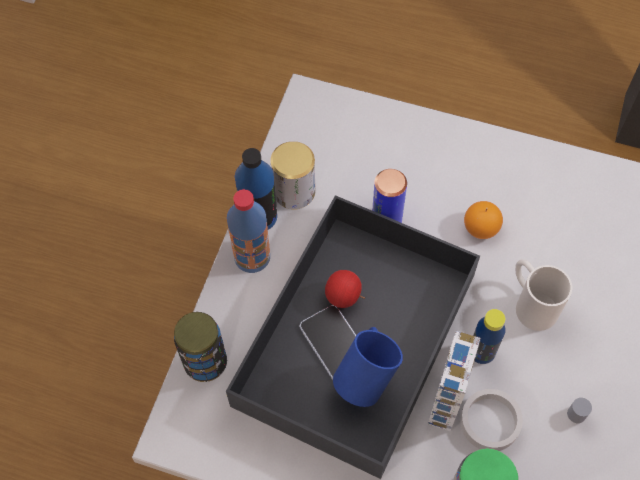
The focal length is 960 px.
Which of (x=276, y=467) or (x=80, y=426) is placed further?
(x=80, y=426)

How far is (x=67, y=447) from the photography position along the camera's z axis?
2122 millimetres

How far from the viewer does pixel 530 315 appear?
1523mm

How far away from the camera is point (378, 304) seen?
5.182 feet

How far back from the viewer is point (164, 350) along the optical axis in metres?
2.23

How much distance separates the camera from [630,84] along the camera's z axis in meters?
2.50

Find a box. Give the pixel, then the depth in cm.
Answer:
[454, 380], 132.9 cm

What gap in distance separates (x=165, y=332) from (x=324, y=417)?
2.778 feet

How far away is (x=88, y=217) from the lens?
2.40 meters

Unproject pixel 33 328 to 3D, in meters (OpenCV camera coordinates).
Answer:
(-0.677, 0.209, 2.256)

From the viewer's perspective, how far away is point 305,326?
155.3 centimetres

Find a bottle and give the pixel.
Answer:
[258, 182]

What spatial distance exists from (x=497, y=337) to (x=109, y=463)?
1045mm

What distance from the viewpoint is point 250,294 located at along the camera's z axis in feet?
5.22

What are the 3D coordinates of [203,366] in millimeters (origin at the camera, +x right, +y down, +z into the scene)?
(-177, 193, 1455)

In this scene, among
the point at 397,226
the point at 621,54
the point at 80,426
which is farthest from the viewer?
the point at 621,54

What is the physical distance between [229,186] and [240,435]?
1.06 m

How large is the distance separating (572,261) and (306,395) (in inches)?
19.97

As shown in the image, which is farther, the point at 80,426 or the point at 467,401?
the point at 80,426
